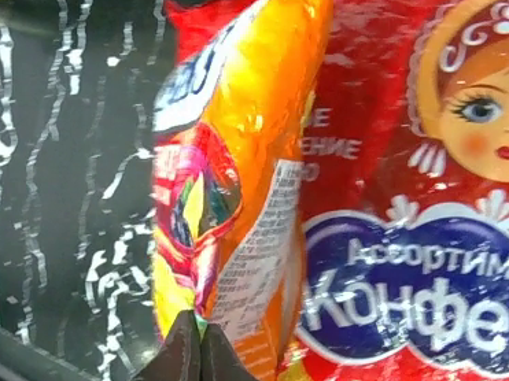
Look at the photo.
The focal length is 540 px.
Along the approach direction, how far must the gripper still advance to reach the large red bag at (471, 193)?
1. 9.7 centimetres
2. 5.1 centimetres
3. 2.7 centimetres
2
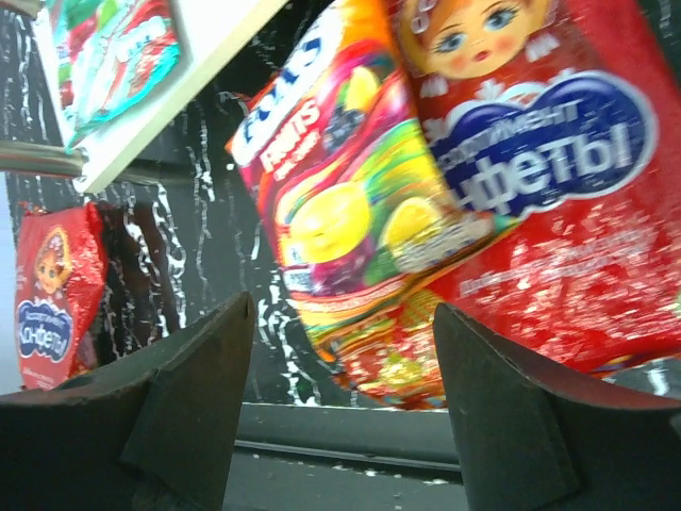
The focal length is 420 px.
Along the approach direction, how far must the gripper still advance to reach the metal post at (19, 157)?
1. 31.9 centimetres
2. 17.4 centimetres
2
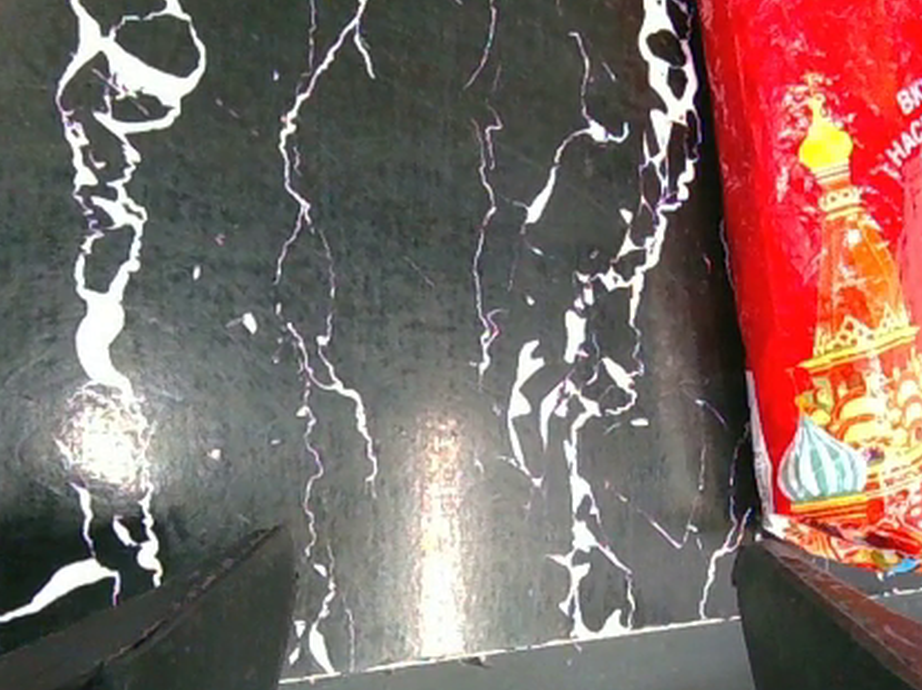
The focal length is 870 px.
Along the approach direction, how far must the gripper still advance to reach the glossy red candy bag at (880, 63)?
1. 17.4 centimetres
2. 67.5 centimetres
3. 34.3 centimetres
1
